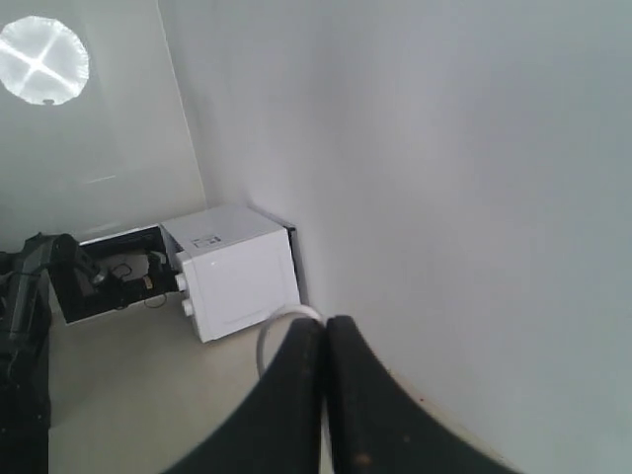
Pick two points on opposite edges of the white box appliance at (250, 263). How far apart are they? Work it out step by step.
Actual size ≈ 30.9 cm
Edges: (178, 283), (290, 253)
Apparent size = √((290 − 178)² + (283 − 253)²) = 116 px
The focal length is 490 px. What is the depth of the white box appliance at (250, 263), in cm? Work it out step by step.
Depth = focal length × actual size ÷ apparent size = 490 × 30.9 ÷ 116 = 130.5 cm
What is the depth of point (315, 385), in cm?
9.1
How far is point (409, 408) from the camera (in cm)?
7.7
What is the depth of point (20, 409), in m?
1.063
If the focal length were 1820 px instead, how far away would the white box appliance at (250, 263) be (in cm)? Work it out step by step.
Depth = focal length × actual size ÷ apparent size = 1820 × 30.9 ÷ 116 = 484.8 cm
